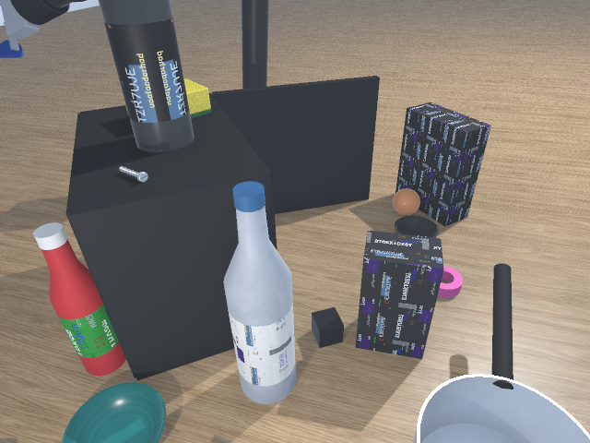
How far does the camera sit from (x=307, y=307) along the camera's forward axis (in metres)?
0.67

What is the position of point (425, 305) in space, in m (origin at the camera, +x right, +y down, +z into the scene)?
(0.167, 0.108, 0.522)

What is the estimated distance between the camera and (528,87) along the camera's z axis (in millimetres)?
1574

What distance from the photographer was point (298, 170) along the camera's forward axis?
0.84m

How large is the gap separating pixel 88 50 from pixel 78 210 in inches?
92.72

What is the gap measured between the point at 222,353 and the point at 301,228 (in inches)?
13.02

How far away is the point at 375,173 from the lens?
1.03 m

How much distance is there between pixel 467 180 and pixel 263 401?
562 millimetres

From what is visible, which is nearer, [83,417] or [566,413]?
[566,413]

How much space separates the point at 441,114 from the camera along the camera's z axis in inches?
31.36

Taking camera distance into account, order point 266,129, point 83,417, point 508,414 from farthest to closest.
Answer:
point 266,129
point 83,417
point 508,414

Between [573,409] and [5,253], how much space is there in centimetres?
98.4

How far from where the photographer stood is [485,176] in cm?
100.8

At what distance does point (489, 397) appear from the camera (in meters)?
0.47

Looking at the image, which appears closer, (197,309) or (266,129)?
(197,309)

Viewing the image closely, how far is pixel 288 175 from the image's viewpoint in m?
0.85

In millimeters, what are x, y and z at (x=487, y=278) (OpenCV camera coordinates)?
(336, 99, 713)
